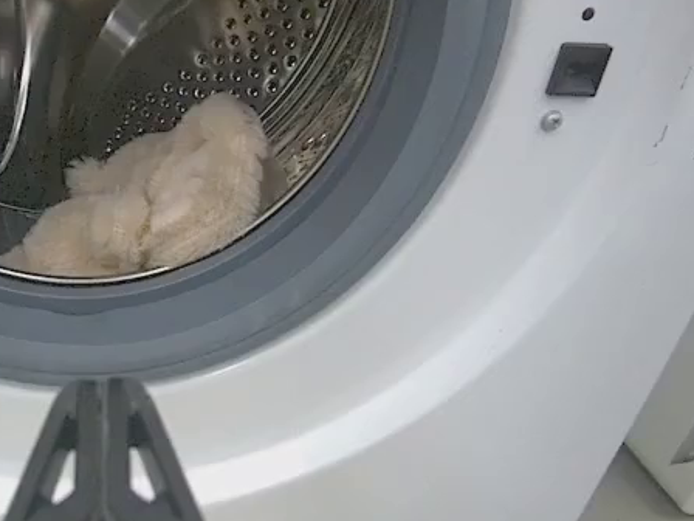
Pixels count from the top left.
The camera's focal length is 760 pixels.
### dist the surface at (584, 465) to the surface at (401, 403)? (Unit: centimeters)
12.7 centimeters

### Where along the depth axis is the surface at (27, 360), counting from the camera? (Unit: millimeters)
361 millimeters

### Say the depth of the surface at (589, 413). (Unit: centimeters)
46.3 centimeters

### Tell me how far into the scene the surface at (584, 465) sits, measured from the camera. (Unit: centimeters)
48.6 centimeters

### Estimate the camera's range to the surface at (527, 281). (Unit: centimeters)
42.0 centimeters

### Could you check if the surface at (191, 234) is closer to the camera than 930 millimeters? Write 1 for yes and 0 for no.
1

